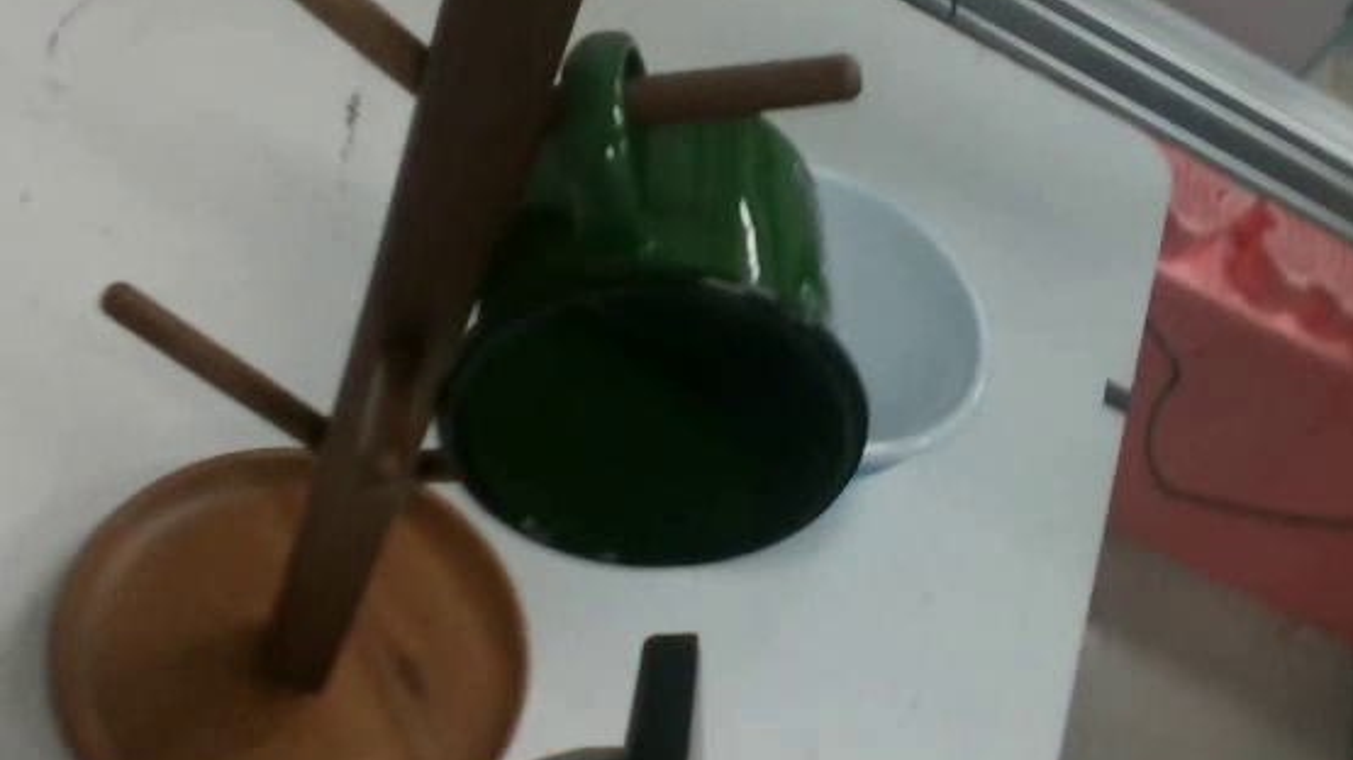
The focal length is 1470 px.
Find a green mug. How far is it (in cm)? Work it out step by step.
Position in the image: (652, 403)
Edges: (496, 256), (862, 391)
Size in the image = sqrt((862 - 496)**2 + (391 - 256)**2) = 390 px
Real size ~ 8.2 cm
Depth = focal length * real size / size in the image = 1470 * 8.2 / 390 = 30.9 cm
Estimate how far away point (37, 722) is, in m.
0.453
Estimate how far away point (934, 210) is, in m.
0.750
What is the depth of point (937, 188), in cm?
76.1
